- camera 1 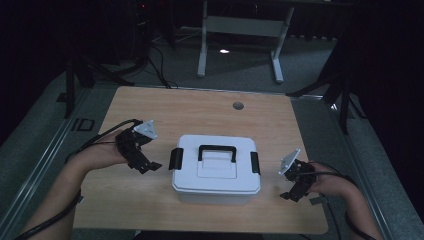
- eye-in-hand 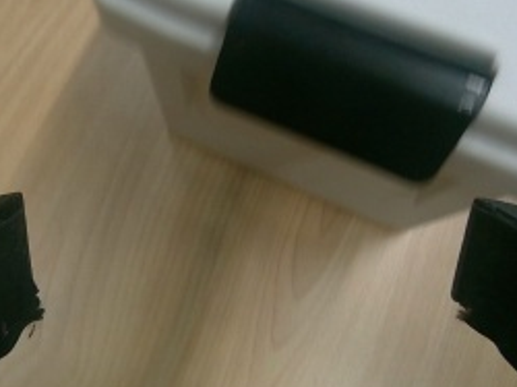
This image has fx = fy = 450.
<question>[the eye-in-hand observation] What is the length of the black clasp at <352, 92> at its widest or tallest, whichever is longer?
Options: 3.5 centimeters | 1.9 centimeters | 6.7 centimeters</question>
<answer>6.7 centimeters</answer>
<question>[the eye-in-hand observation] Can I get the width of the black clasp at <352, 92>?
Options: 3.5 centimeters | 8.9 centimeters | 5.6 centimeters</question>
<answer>3.5 centimeters</answer>
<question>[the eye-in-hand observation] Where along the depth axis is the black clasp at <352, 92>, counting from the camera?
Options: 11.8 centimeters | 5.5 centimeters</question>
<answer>11.8 centimeters</answer>
